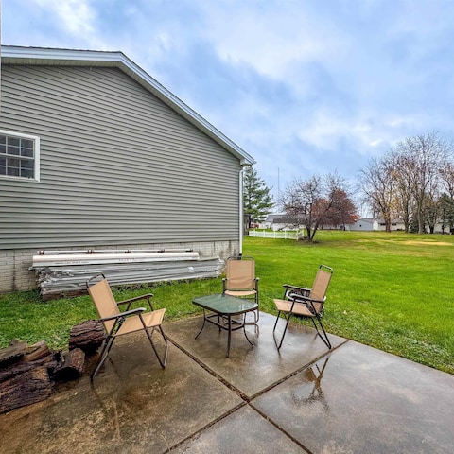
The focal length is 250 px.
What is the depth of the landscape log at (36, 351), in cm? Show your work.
Endpoints: (22, 360), (49, 348)
True size ≈ 31.4 cm
Size in pixels = √((49 - 22)² + (360 - 348)²) = 30 px
Distance = focal length · true size / size in pixels = 250 · 31.4 / 30 = 261.7 cm
